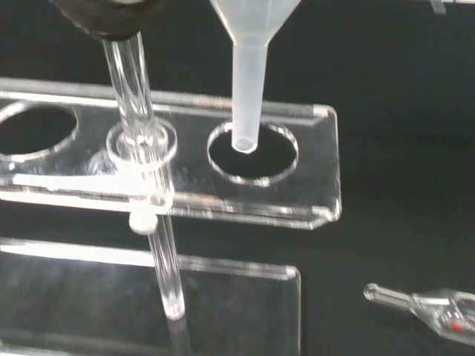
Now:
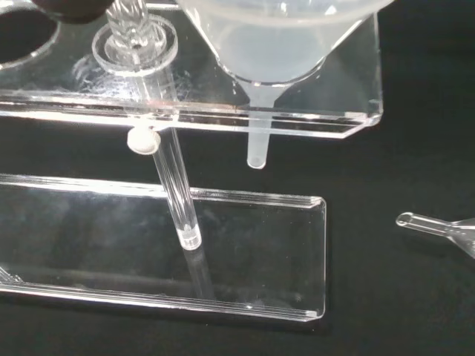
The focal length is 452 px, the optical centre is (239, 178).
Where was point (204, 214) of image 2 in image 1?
[188, 283]
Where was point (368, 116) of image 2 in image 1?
[330, 210]
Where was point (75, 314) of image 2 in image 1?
out of view
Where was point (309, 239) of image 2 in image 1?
[285, 310]
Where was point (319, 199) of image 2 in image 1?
[294, 272]
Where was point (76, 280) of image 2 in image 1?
[62, 346]
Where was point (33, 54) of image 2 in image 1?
[55, 148]
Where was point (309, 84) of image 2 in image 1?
[284, 183]
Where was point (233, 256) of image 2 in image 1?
[213, 325]
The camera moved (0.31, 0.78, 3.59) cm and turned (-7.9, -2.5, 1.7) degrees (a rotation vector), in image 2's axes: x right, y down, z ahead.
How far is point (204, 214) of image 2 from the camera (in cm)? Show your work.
In image 1: (188, 283)
Lens distortion: small
With the camera's turn undone = (188, 283) rotated by (7.9, 2.5, -1.7) degrees = (211, 220)
Shift in x = 211 - 204 = 7 px, too small to triangulate
Estimated depth ≈ 35.4 cm
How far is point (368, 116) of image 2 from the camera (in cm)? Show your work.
In image 1: (330, 210)
Lens distortion: small
With the camera's turn undone = (330, 210) rotated by (7.9, 2.5, -1.7) degrees = (351, 145)
Shift in y = 145 - 116 = 29 px
Pixels from centre = 145 - 178 = -33 px
Depth = (focal length · move down - pixels from centre · move ahead) / shift = (452 · 0.78 - (-33) · 3.59) / 29 = (352.56 - (-118.47)) / 29 = 471.03 / 29 = 16.2 cm
